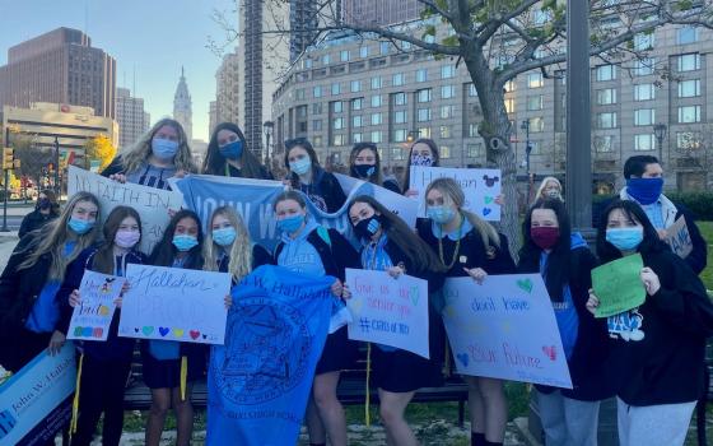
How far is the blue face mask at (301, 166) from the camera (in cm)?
534.0
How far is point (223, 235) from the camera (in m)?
4.488
